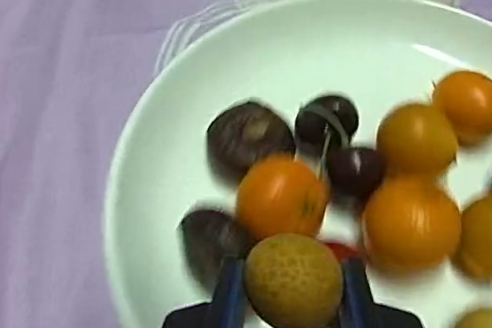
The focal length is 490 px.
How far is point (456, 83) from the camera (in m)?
0.232
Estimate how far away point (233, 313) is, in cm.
9.8
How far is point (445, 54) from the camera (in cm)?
27.0
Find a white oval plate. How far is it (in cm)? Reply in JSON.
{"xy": [380, 49], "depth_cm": 27.1}
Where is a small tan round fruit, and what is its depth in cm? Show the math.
Pixel: (291, 273)
Endpoints: (244, 283), (342, 283)
Apparent size = 342 - 244 = 98 px
Physical size ≈ 2.3 cm
Depth = focal length × physical size / apparent size = 490 × 2.3 / 98 = 11.5 cm
